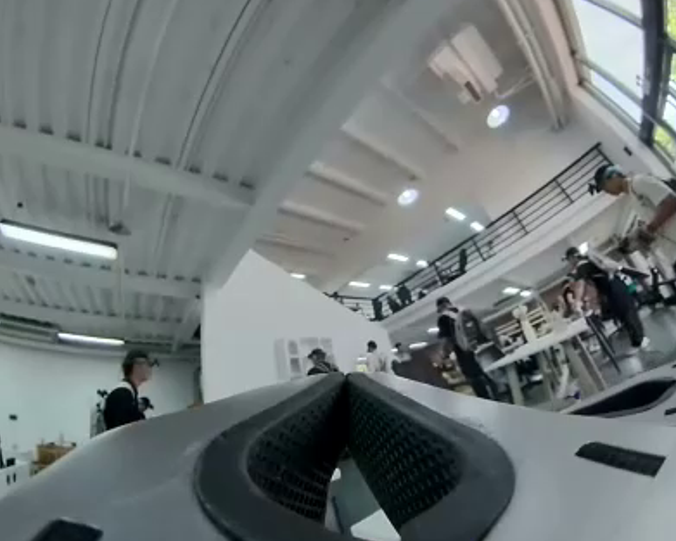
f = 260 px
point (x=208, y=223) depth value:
2.35 metres
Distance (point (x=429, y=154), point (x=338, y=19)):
5.85 metres
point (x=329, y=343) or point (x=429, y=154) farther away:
point (x=429, y=154)
